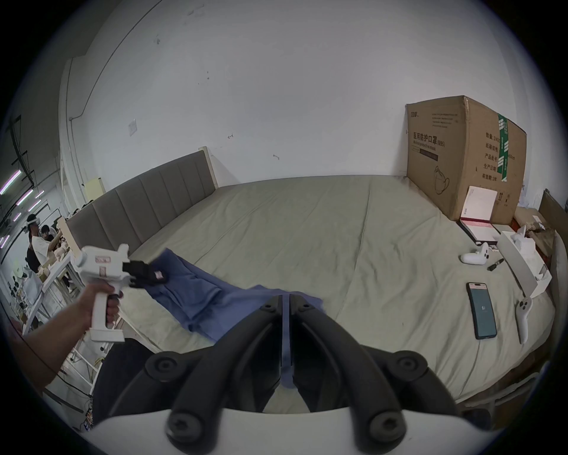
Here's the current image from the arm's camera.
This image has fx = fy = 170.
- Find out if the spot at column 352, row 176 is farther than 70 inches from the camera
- No
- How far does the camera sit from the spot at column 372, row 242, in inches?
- It's roughly 18.0 inches from the lens.
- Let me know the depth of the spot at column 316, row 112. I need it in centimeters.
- Around 89.8 centimeters.
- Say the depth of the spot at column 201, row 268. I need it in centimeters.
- It's about 48.1 centimeters away.
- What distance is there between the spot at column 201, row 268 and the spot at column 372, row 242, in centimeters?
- 53.4 centimeters or so.
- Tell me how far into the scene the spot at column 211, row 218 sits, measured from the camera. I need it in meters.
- The depth is 0.803 meters.
